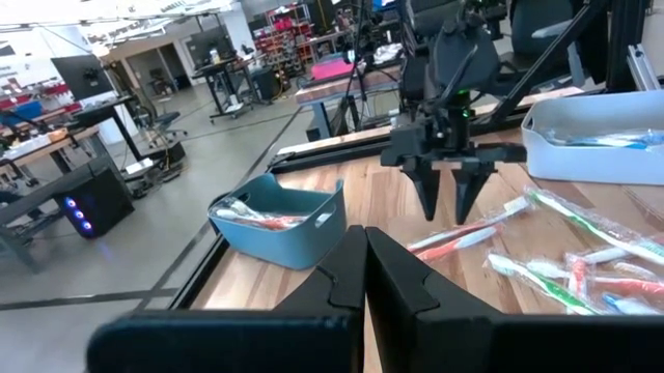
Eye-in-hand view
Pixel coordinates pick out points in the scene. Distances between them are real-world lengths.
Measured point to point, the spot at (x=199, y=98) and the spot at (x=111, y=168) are 3.0 m apart.
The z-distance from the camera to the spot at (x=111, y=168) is 3.3 m.
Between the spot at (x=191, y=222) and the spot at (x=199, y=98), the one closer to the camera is the spot at (x=191, y=222).
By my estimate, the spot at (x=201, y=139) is 5.2 m from the camera.
